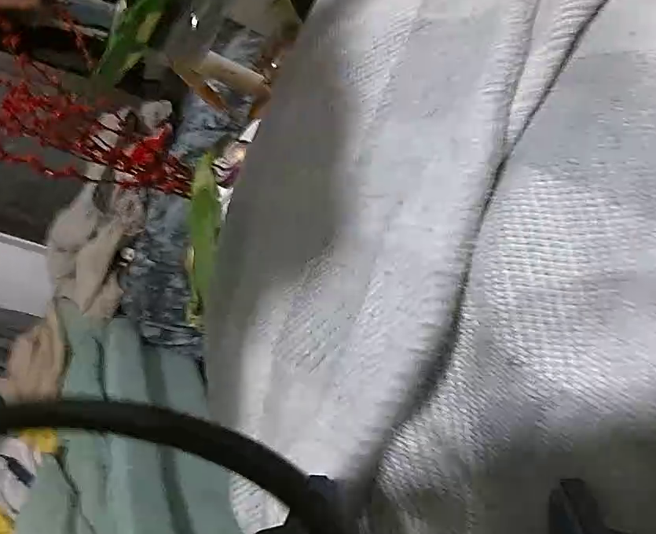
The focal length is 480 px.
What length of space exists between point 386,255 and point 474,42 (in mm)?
77

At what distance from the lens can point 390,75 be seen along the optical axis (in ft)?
0.553

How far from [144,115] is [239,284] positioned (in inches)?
61.02

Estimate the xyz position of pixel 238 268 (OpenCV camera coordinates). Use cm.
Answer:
(-4.3, 0.0, 22.8)

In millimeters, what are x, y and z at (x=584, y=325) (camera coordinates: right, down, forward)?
(60, 13, 100)

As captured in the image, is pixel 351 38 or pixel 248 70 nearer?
pixel 351 38

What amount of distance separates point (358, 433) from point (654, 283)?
0.094m

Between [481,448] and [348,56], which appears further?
[348,56]

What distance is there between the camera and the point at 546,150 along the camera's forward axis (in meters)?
0.120

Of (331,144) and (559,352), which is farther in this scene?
(331,144)

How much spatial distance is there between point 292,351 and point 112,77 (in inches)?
14.97

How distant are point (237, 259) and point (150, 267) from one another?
1.172 m

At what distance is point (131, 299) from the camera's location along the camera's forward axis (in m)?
1.318

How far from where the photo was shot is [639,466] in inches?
3.14

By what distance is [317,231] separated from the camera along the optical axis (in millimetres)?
183

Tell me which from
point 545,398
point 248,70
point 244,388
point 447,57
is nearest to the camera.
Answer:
point 545,398

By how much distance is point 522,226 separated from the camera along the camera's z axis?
11.9 centimetres

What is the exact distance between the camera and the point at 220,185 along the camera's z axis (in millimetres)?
431

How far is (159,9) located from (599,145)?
0.401 meters

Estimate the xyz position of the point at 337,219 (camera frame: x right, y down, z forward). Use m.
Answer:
(0.003, -0.017, 0.174)

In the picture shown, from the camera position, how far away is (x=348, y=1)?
203mm

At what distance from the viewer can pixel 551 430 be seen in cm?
9.9

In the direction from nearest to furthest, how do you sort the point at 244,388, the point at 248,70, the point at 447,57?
1. the point at 447,57
2. the point at 244,388
3. the point at 248,70
